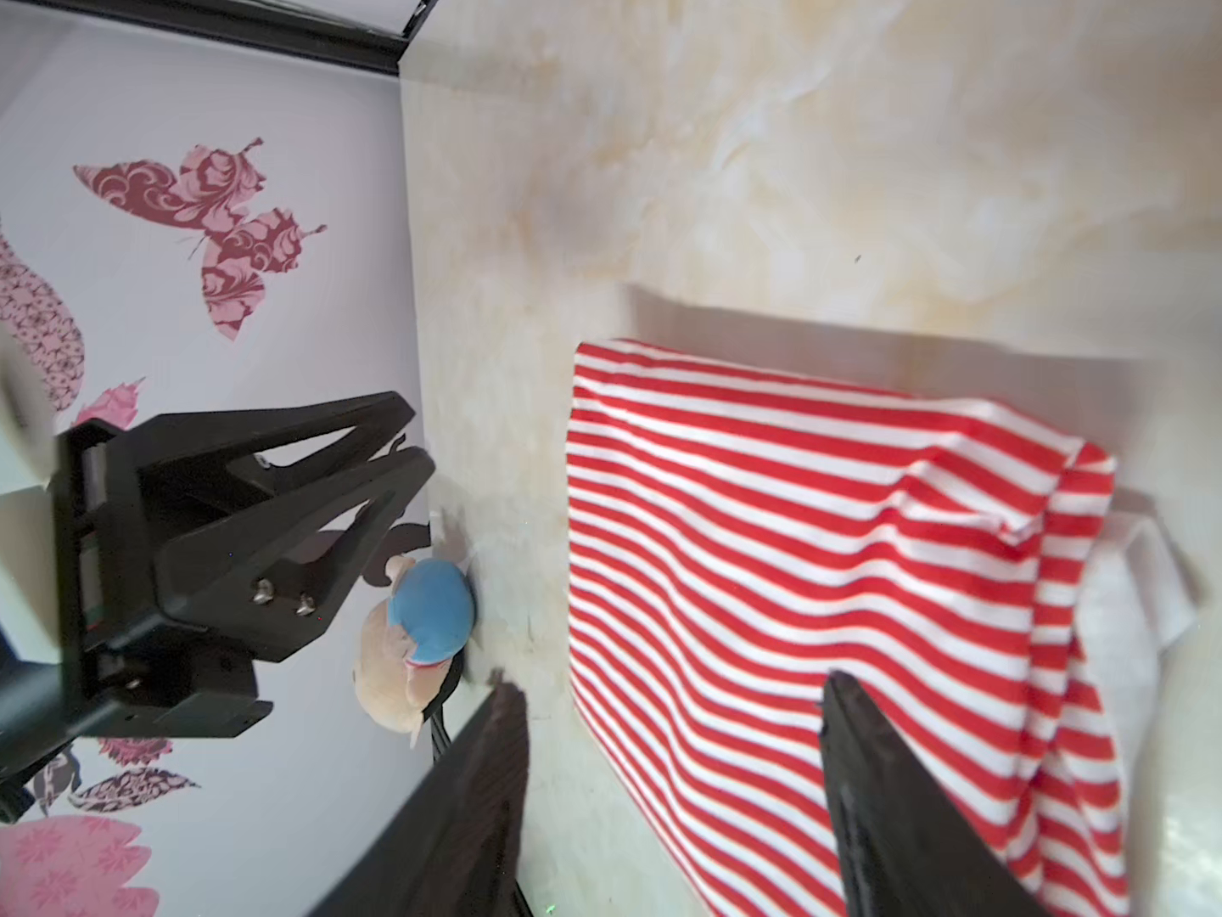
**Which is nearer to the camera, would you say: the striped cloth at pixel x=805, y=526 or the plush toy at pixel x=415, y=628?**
The striped cloth

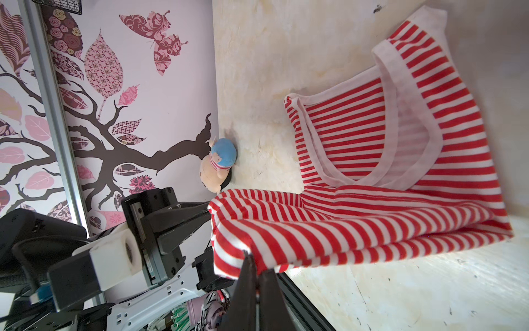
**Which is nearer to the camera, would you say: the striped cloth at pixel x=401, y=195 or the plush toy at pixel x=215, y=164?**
The striped cloth

